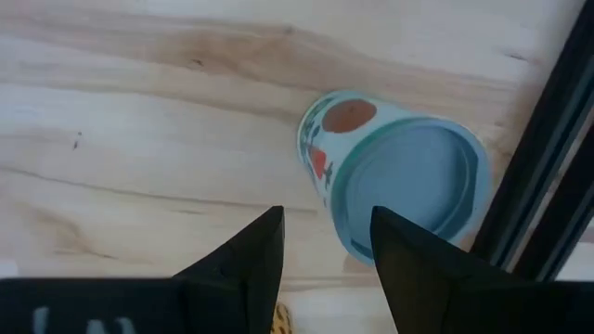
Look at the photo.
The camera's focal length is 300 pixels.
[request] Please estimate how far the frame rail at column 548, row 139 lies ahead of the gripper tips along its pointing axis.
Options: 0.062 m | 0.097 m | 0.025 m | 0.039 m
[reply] 0.097 m
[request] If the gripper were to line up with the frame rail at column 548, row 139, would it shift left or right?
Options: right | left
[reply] right
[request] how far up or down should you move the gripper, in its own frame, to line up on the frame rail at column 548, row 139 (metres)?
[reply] up: 0.005 m
